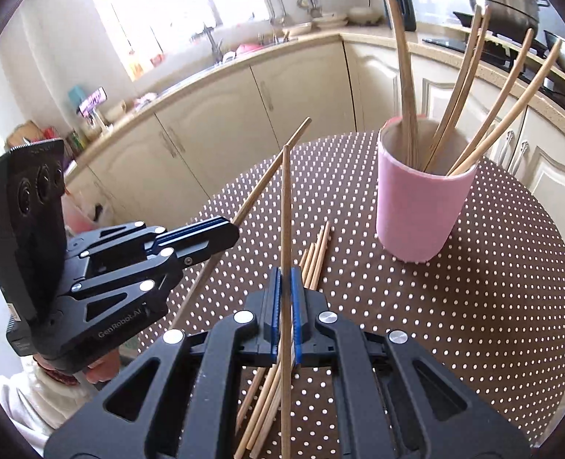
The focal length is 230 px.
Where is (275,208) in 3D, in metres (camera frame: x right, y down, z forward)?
(-0.008, -0.025, 0.274)

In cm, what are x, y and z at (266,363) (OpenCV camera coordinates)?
(-0.5, 4.6, 6.8)

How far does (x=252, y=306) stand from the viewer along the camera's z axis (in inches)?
3.55

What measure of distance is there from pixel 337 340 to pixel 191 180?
1.048 metres

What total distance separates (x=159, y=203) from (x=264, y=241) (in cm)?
96.5

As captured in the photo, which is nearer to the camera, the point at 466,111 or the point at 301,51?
the point at 466,111

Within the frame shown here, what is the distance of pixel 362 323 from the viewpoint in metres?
0.169

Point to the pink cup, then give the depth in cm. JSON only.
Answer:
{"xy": [416, 210], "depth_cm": 13.8}

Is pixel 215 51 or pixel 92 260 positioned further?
pixel 215 51

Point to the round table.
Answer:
(468, 321)

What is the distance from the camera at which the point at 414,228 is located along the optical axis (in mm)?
152

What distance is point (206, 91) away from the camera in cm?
72.0

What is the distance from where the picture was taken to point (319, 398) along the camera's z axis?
142mm

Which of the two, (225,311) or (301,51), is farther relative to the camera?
(301,51)

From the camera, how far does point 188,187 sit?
3.277ft

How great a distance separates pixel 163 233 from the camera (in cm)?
12.8

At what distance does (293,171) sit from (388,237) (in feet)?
0.553

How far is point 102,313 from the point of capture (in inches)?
2.53

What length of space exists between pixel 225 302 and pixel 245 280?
0.102ft
